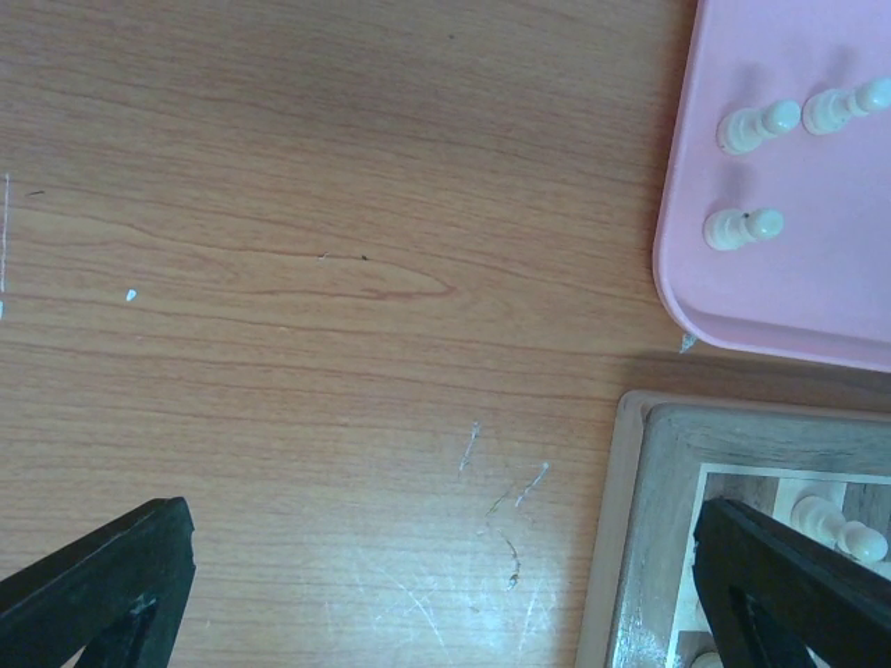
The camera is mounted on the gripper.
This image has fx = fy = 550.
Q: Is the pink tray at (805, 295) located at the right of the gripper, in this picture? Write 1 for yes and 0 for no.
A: 1
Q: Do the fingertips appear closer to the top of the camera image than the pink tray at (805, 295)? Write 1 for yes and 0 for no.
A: 0
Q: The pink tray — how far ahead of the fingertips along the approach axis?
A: ~13.4 cm
